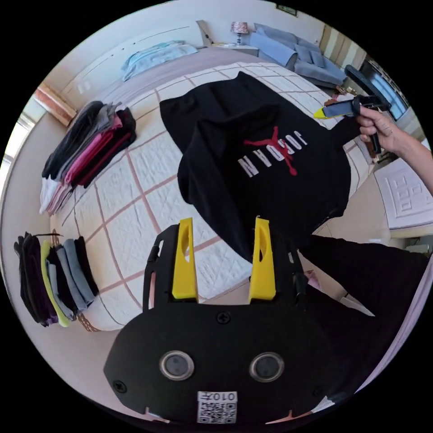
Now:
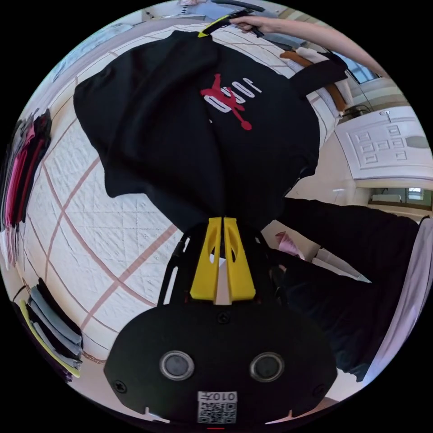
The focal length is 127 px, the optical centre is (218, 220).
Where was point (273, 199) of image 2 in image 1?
[304, 233]
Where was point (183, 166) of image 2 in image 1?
[247, 193]
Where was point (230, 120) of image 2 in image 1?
[281, 166]
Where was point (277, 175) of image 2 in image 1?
[310, 212]
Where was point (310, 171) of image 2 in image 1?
[338, 213]
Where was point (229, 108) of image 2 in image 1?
[283, 157]
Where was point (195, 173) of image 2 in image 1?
[254, 199]
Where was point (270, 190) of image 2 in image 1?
[303, 223]
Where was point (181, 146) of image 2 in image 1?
[248, 179]
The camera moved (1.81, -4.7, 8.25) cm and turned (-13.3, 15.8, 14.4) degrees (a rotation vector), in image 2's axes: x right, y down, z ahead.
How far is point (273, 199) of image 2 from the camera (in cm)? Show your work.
Match in image 1: (304, 233)
Lens distortion: too large to triangulate
Depth ≈ 23.3 cm
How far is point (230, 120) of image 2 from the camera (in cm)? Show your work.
Match in image 1: (281, 166)
Lens distortion: too large to triangulate
Depth ≈ 18.5 cm
